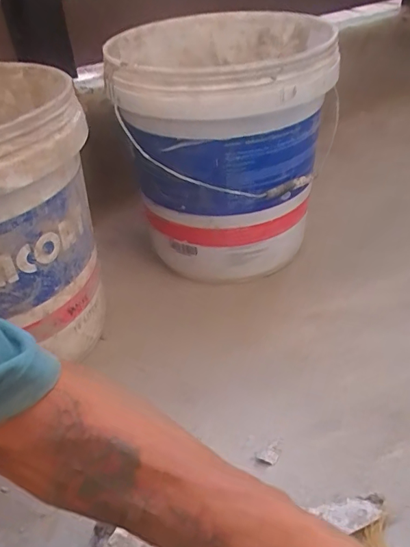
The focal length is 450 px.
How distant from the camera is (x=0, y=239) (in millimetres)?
426

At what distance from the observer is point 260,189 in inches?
23.62

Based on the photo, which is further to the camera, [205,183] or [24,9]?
[24,9]

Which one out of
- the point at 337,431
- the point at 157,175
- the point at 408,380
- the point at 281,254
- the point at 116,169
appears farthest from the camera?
the point at 116,169

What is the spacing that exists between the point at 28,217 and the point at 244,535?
1.120 feet

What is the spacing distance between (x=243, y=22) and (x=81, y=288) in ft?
1.529

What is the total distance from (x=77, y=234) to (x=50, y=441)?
1.016 feet

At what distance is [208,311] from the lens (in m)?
0.692

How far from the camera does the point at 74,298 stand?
53.6 centimetres

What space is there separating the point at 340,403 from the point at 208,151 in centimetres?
34.2

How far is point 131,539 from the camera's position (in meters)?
0.383

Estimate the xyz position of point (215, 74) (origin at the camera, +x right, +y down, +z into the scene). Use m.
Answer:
(0.012, -0.215, 0.494)

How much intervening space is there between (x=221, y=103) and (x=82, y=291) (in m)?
0.274

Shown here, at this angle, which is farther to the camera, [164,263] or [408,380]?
[164,263]

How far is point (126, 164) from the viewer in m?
0.837

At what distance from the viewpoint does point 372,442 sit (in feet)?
1.586

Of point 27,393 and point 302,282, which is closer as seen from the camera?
point 27,393

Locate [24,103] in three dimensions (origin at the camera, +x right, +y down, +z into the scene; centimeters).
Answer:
(-23.2, -21.8, 57.9)

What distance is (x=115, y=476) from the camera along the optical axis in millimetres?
236

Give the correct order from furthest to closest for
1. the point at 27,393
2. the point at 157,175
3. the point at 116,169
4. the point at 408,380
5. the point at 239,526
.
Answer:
1. the point at 116,169
2. the point at 157,175
3. the point at 408,380
4. the point at 27,393
5. the point at 239,526

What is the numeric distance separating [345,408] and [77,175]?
1.327ft

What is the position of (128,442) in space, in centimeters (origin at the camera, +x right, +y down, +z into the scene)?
(-4.2, 9.1, 24.1)

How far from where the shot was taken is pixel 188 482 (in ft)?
0.758
